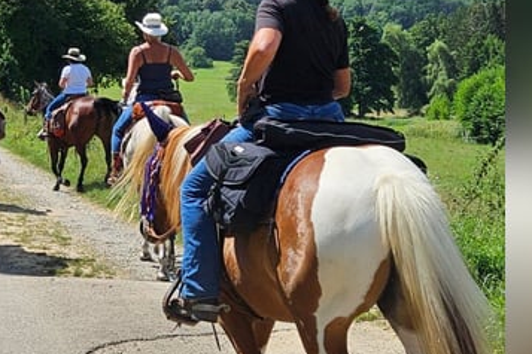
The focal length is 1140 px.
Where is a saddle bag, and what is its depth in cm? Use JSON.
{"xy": [328, 136], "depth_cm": 429.7}
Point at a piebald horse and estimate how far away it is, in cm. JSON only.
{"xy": [331, 286], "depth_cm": 407.4}
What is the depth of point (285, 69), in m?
4.403
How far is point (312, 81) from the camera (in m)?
4.422
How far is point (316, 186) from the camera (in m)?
4.126
